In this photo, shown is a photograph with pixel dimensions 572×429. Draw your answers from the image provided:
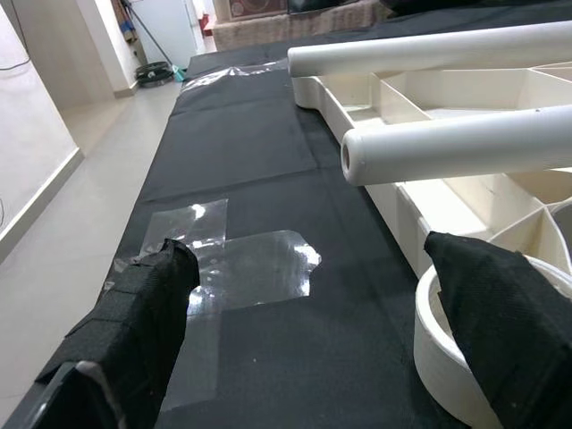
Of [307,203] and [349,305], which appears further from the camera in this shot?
[307,203]

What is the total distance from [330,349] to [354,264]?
57 mm

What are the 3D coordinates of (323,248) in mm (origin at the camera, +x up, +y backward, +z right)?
(-22, -222, 18)

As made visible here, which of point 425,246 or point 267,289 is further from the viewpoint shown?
point 267,289

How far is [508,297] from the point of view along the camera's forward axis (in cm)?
7.0

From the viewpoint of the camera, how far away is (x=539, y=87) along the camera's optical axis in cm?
30.8

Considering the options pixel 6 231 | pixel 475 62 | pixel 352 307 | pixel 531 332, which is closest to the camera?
pixel 531 332

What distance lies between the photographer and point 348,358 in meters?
0.16

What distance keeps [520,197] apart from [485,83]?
0.681ft

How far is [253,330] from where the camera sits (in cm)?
18.1

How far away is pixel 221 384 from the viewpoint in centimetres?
15.9

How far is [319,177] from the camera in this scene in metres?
0.29

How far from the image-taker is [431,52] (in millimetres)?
328

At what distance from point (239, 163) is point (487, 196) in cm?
20.7

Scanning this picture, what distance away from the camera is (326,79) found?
36.7 centimetres

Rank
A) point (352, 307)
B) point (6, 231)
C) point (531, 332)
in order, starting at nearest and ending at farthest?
point (531, 332) → point (352, 307) → point (6, 231)

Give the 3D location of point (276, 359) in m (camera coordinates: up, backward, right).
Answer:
(-0.067, -0.167, -0.008)

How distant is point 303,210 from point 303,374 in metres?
0.12

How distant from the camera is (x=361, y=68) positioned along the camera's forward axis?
33.8cm

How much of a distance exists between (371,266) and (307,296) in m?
0.04

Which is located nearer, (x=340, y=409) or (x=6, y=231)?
(x=340, y=409)

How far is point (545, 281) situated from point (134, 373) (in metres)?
0.08

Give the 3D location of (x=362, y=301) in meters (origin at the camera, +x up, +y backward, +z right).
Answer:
(-0.045, -0.188, 0.035)
